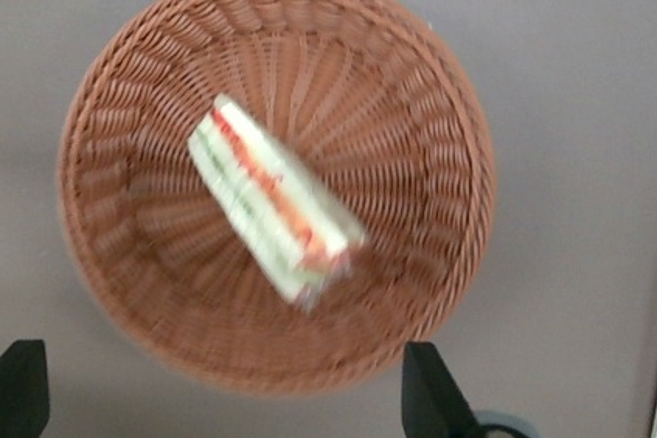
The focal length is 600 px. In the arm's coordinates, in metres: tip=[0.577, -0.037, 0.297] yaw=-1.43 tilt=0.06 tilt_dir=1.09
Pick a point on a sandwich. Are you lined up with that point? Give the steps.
Sandwich: at (274, 201)
Going straight down, the gripper lands at: (269, 203)
Offset right in the picture: about 0.002 m
Offset up in the picture: about 0.002 m
Picture right, in the arm's axes = (cos(yaw), sin(yaw)) = (cos(-1.43), sin(-1.43)) = (0.140, -0.990)
Picture up, in the arm's axes = (-sin(yaw), cos(yaw)) = (0.990, 0.140)
Move = offset right * picture right + offset up * picture up = 0.002 * (0.140, -0.990) + 0.002 * (0.990, 0.140) = (0.002, -0.002) m
Goal = tip + move = (0.577, -0.037) + (0.002, -0.002) = (0.579, -0.039) m
Distance to move = sqrt(0.002^2 + (-0.002)^2) = 0.003 m
Lined up (within 0.02 m)? 0.003 < 0.02, so yes
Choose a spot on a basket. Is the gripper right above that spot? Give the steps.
Basket: at (132, 87)
Going straight down, the gripper lands at: (269, 203)
Offset right in the picture: about -0.098 m
Offset up in the picture: about 0.068 m
Picture right, in the arm's axes = (cos(yaw), sin(yaw)) = (cos(-1.43), sin(-1.43)) = (0.140, -0.990)
Picture up, in the arm's axes = (-sin(yaw), cos(yaw)) = (0.990, 0.140)
Move = offset right * picture right + offset up * picture up = -0.098 * (0.140, -0.990) + 0.068 * (0.990, 0.140) = (0.054, 0.107) m
Goal = tip + move = (0.577, -0.037) + (0.054, 0.107) = (0.631, 0.070) m
Distance to move = sqrt(0.054^2 + 0.107^2) = 0.120 m
Lined up (within 0.02 m)? 0.120 >= 0.02, so no
